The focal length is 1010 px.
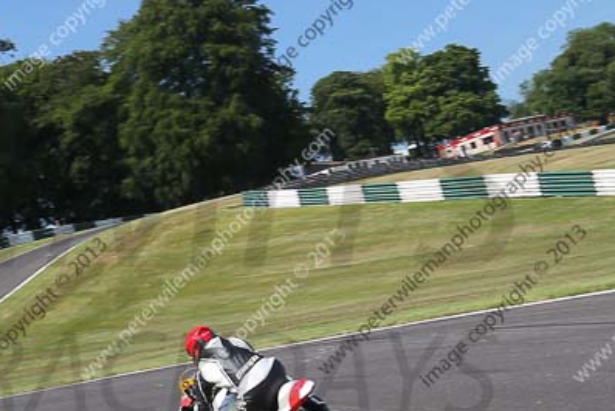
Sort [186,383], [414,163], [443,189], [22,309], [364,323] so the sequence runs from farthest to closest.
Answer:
[414,163] > [443,189] > [22,309] > [364,323] > [186,383]

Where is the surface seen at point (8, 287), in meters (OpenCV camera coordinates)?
(-10.74, 2.97, 35.88)

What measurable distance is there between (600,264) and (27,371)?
41.6 ft

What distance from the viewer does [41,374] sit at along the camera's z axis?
20784 mm

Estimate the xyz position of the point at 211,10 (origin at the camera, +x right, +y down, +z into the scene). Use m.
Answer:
(-6.46, -13.17, 67.52)

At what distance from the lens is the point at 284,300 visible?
26428 mm

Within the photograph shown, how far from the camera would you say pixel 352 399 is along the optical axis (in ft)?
40.1

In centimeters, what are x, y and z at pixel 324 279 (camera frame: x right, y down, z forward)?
(46, 209, 2907)

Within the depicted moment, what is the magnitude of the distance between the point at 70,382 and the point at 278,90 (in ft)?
172

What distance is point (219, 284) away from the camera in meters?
31.4

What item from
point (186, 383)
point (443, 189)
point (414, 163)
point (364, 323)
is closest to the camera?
point (186, 383)

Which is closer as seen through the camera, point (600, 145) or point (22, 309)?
point (22, 309)

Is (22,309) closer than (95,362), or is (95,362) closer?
(95,362)

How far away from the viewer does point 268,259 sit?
113 feet

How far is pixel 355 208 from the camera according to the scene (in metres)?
41.4

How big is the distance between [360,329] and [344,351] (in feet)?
8.11

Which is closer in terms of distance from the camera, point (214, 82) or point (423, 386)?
point (423, 386)

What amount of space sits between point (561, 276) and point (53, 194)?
5911 centimetres

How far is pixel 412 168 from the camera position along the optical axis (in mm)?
62998

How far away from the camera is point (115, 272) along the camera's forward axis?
36.1 meters

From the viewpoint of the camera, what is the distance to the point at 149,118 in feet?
222

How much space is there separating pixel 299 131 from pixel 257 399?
61.9m

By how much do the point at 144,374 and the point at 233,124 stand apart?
4913cm
